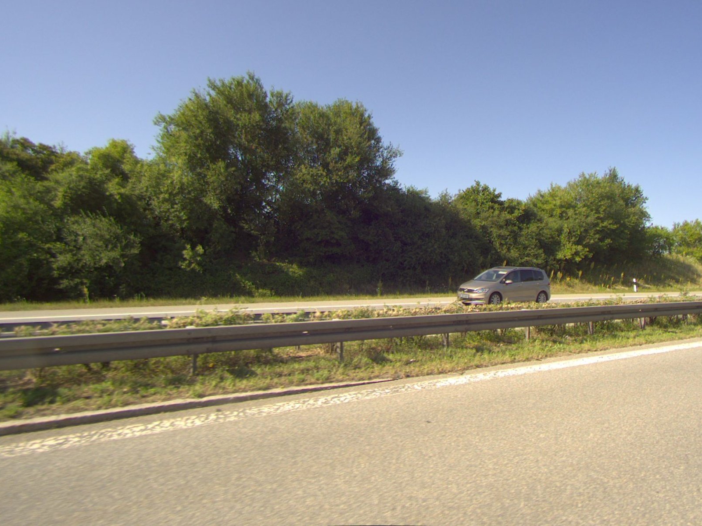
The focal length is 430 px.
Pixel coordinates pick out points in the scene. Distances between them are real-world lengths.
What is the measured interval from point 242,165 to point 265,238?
4.45 m

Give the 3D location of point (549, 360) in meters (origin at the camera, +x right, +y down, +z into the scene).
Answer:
(3.03, 1.44, 6.41)

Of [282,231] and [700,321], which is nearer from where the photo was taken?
[700,321]

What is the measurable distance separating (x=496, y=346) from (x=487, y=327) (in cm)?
106

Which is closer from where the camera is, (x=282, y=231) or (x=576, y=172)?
(x=282, y=231)

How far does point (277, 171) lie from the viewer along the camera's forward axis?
25.2 meters

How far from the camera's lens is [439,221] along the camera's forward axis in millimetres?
27712

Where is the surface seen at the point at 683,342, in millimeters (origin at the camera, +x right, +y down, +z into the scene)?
(6522, 1499, 8029)

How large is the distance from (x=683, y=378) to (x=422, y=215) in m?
22.4

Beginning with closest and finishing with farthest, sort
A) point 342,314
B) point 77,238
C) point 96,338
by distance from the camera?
point 96,338
point 342,314
point 77,238

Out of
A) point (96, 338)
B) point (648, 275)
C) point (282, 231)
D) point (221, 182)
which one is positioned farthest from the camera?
point (648, 275)

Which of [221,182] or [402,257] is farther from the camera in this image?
[402,257]

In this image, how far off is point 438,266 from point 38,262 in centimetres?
2020

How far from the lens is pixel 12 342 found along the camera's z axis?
14.6 ft

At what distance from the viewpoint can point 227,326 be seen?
5311 millimetres

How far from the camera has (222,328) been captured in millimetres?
5293

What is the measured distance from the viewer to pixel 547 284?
726 inches

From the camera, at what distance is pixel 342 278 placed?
80.1 feet

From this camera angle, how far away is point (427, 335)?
7.42 m

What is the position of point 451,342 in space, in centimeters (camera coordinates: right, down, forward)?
(174, 133, 737)

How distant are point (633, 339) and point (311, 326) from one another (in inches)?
263

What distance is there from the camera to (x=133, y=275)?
19642 mm

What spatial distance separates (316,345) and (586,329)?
5.93 meters
